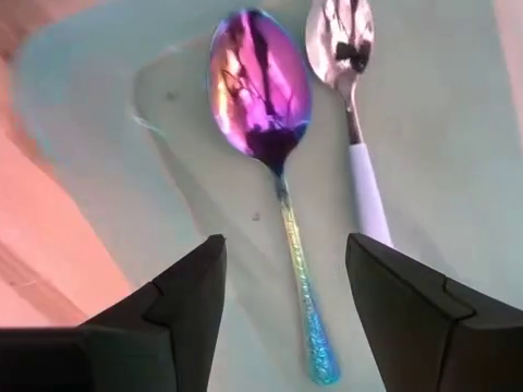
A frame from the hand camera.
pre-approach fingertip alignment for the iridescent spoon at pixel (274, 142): left by 0.5 centimeters; up by 2.2 centimeters
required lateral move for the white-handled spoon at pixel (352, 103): right
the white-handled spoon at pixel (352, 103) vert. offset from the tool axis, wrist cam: up by 3.7 centimeters
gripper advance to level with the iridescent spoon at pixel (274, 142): 5.7 centimeters
